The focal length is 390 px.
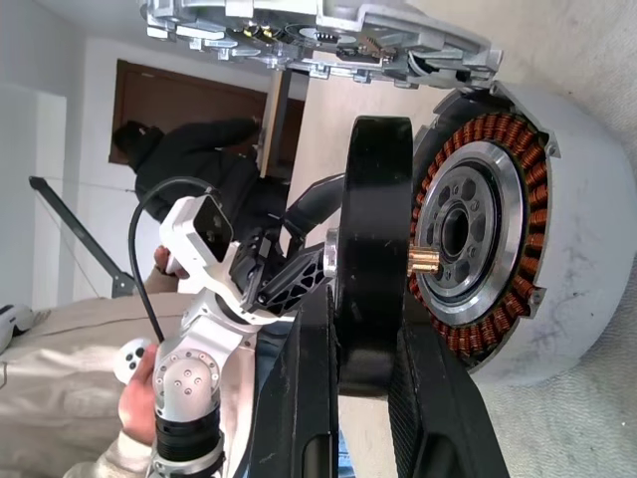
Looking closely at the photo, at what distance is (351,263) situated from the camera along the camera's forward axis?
2.88 inches

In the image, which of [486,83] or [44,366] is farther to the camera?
[44,366]

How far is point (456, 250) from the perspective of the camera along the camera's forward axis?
141 mm

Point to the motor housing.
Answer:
[518,249]

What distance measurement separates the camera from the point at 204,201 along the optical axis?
267 mm

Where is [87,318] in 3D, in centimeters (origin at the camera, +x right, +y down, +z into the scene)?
(-43.8, 15.6, 75.5)

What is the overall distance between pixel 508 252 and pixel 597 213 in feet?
0.078

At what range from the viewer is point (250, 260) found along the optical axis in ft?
0.866

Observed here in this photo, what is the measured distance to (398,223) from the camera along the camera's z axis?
7.3cm

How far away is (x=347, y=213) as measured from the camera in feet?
0.246

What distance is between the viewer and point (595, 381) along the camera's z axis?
108 mm

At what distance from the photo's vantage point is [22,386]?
2.017ft

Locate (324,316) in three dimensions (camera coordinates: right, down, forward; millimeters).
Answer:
(2, 16, 79)

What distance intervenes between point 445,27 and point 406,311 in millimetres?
61

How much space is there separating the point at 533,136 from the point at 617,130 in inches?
1.06

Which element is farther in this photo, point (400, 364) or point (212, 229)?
point (212, 229)

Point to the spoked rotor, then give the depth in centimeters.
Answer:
[374, 249], 7.2 centimeters

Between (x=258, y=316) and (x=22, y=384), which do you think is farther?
(x=22, y=384)

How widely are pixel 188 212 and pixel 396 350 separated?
0.212 metres
